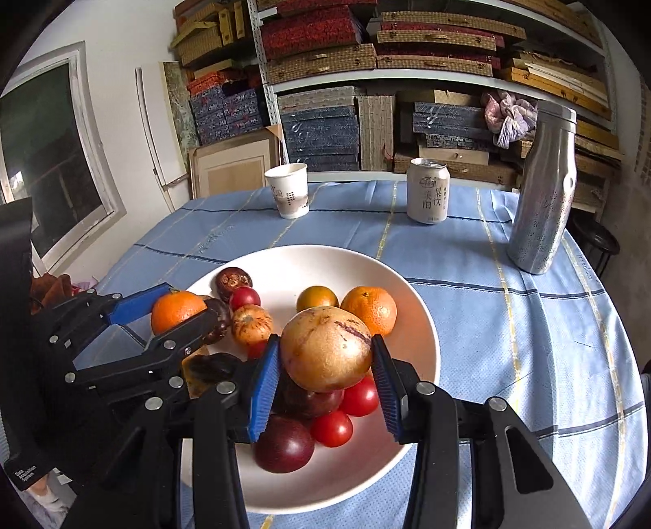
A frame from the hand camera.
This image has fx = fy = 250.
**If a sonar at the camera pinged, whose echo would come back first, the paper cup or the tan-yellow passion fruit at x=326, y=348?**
the tan-yellow passion fruit

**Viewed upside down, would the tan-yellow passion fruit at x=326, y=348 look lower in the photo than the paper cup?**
no

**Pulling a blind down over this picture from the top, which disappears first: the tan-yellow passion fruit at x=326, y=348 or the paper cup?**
the paper cup

